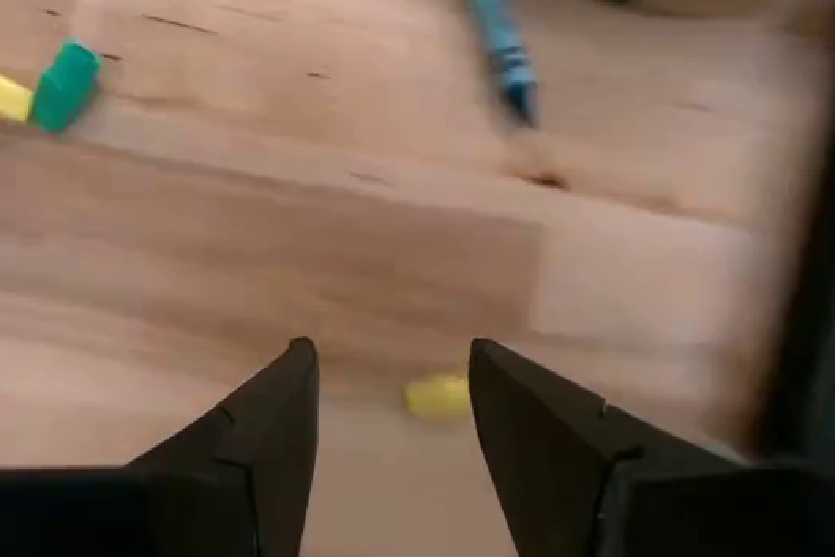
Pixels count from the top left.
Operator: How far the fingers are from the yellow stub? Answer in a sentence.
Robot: The yellow stub sits 0.061 meters from the gripper's fingertips.
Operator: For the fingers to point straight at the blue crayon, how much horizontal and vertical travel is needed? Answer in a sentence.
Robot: You point straight at the blue crayon after moving 0.033 meters right and 0.065 meters up.
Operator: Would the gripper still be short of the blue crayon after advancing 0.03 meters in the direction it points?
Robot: Yep
